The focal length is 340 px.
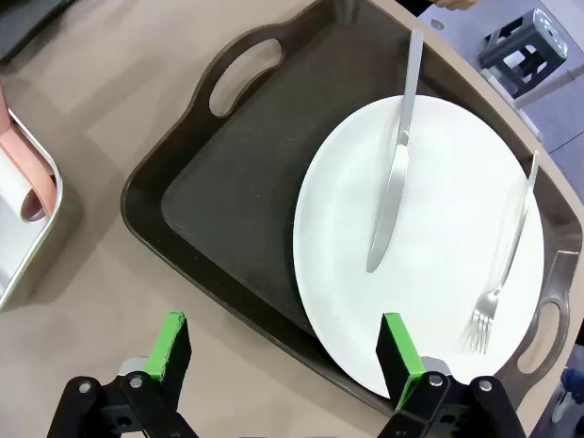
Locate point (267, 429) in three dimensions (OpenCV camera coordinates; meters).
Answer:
(-0.019, 0.159, 0.225)

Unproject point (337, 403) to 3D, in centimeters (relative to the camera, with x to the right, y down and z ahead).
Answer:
(3.5, 14.4, 23.8)

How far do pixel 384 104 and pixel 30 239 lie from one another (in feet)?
0.973

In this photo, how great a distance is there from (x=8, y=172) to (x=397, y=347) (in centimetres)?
24.4

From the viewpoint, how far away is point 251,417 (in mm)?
224

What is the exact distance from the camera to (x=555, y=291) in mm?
291

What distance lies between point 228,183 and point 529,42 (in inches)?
63.20

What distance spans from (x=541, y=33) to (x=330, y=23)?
1438mm

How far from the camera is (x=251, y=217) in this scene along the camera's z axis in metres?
0.242

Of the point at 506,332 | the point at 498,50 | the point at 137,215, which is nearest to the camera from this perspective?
the point at 137,215

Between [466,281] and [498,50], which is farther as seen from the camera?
[498,50]

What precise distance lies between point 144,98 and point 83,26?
0.112 metres

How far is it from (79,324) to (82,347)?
0.017 metres

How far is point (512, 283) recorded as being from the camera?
267mm

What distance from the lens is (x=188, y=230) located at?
0.759 ft

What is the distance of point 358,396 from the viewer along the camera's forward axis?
0.217 metres

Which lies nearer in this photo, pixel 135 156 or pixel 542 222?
pixel 135 156

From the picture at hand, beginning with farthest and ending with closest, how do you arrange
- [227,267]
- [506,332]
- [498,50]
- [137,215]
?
[498,50] > [506,332] > [227,267] > [137,215]

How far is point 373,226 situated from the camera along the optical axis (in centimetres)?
24.9

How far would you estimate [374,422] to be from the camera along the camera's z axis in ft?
0.792

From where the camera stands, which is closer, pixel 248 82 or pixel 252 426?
pixel 252 426

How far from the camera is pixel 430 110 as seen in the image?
0.266 meters

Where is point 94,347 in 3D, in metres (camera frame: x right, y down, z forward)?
(-0.144, 0.093, 0.208)
